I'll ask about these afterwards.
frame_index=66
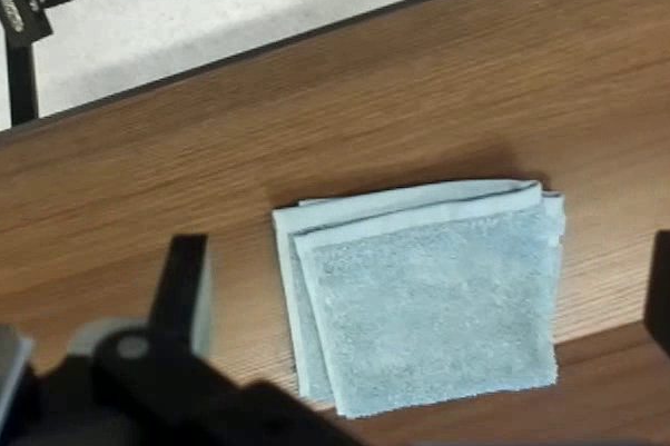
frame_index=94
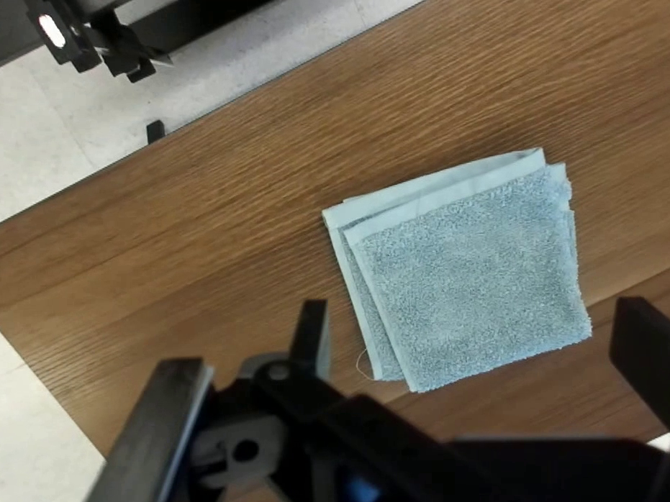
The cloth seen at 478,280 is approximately 188 mm in width.
